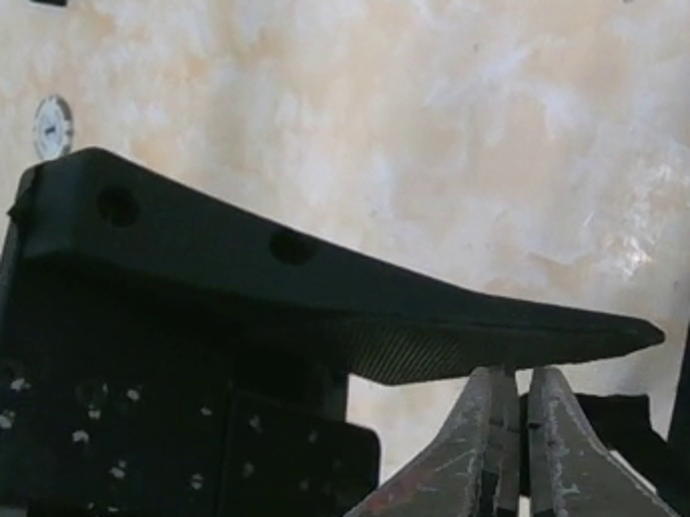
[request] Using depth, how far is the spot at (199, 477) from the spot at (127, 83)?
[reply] about 0.351m
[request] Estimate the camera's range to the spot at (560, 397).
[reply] about 0.121m
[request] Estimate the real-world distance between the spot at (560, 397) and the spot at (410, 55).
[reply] about 0.243m
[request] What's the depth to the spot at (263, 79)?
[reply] about 0.410m
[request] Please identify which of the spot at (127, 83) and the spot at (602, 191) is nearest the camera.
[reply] the spot at (602, 191)
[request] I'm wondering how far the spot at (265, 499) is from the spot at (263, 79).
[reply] about 0.255m
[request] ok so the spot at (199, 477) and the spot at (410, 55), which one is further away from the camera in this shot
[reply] the spot at (410, 55)
